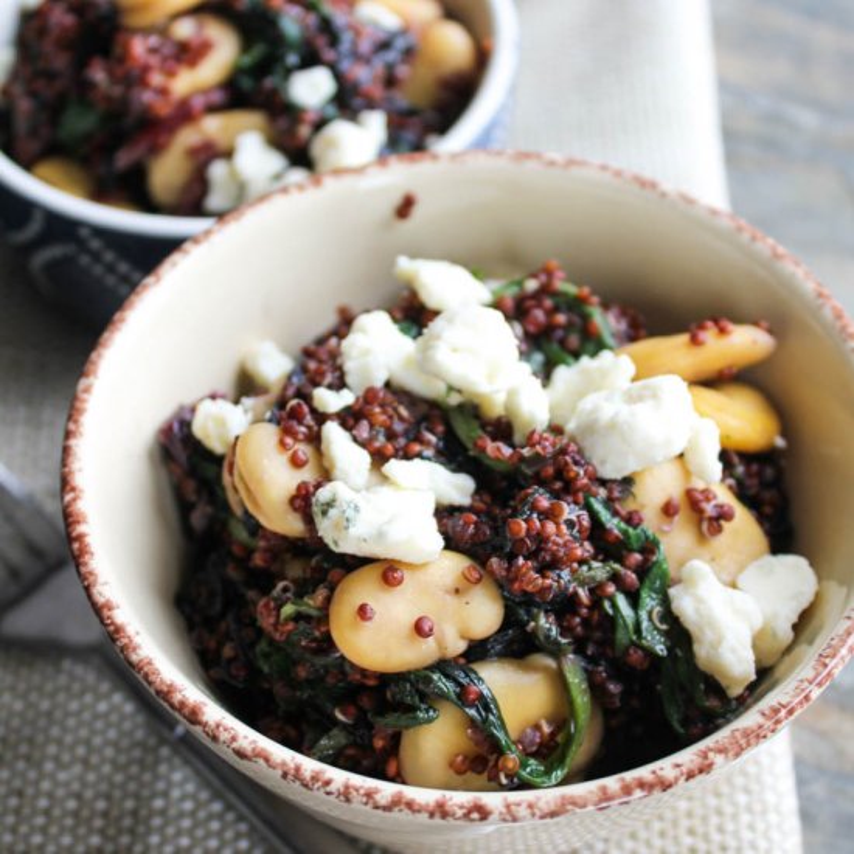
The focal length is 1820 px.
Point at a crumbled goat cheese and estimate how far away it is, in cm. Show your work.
Location: (718, 626)
Opposite edges: (690, 561), (744, 688)
Span in pixels = sqrt((744 - 690)**2 + (688 - 561)**2) = 138 px
Physical span ~ 2.1 cm
Distance from the camera = focal length * physical span / span in pixels = 1820 * 2.1 / 138 = 27.7 cm
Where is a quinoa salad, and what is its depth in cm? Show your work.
Location: (489, 536)
Opposite edges: (191, 545), (788, 522)
Span in pixels = sqrt((788 - 191)**2 + (545 - 522)**2) = 597 px
Physical span ~ 9.4 cm
Distance from the camera = focal length * physical span / span in pixels = 1820 * 9.4 / 597 = 28.7 cm
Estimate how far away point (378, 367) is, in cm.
29.7
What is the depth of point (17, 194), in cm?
37.8
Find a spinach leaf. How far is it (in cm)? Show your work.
Location: (496, 725)
Opposite edges: (410, 673), (581, 742)
Span in pixels = sqrt((581 - 410)**2 + (742 - 673)**2) = 184 px
Physical span ~ 2.8 cm
Distance from the camera = focal length * physical span / span in pixels = 1820 * 2.8 / 184 = 27.7 cm
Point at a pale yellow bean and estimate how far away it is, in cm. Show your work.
Location: (519, 713)
Opposite edges: (401, 766), (565, 691)
Span in pixels = sqrt((565 - 401)**2 + (766 - 691)**2) = 180 px
Physical span ~ 2.7 cm
Distance from the camera = focal length * physical span / span in pixels = 1820 * 2.7 / 180 = 27.3 cm
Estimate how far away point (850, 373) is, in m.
0.303
